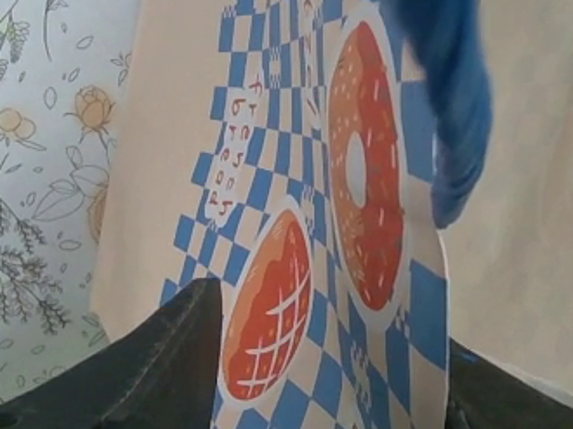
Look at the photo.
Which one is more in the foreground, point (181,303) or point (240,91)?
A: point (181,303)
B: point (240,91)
A
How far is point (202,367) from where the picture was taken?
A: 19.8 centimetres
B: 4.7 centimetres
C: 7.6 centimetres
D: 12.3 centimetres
D
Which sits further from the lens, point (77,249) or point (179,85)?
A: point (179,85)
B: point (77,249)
B
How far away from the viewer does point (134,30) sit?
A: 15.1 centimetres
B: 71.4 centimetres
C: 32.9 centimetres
C
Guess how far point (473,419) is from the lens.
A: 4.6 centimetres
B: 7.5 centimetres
B
